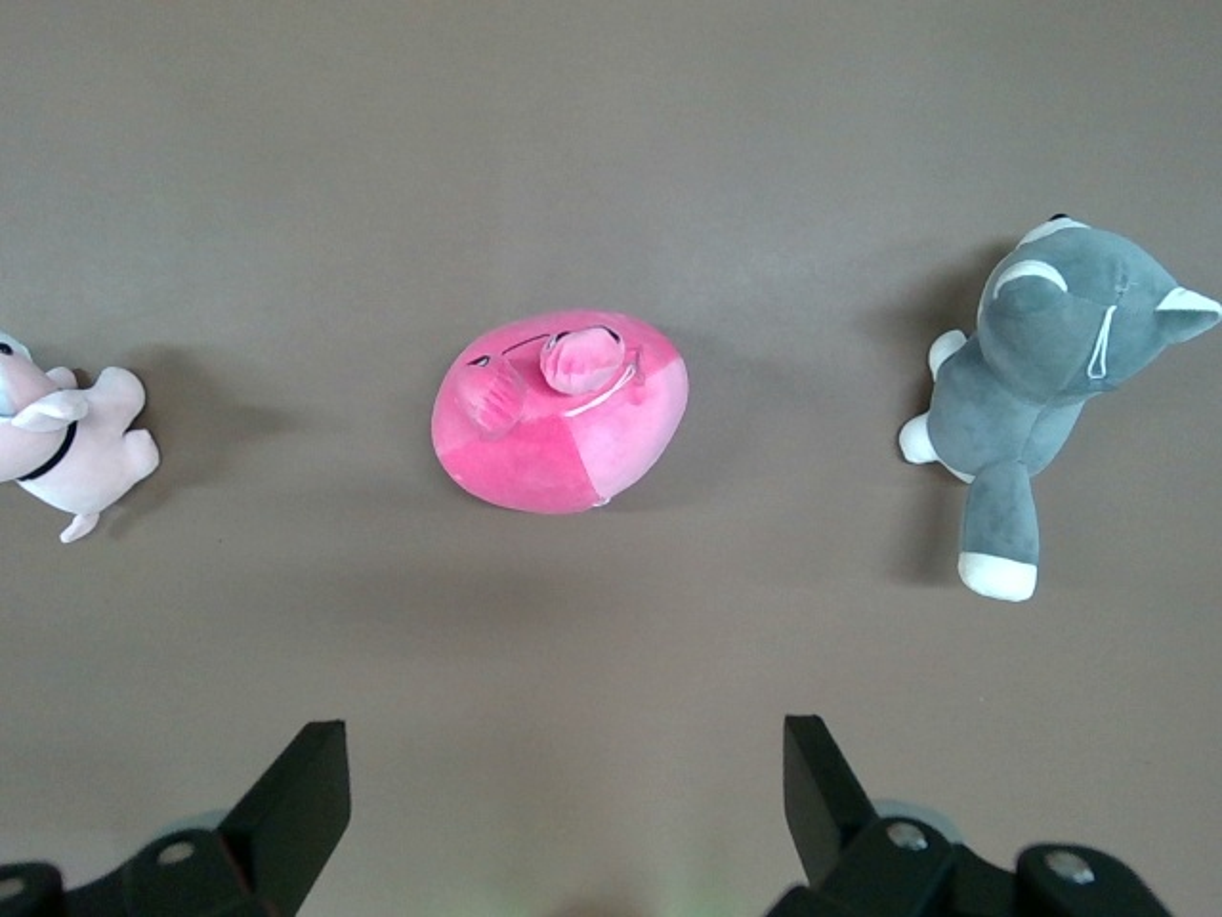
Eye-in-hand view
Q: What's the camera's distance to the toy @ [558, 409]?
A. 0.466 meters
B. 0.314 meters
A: A.
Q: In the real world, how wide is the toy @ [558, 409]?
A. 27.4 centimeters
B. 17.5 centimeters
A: B.
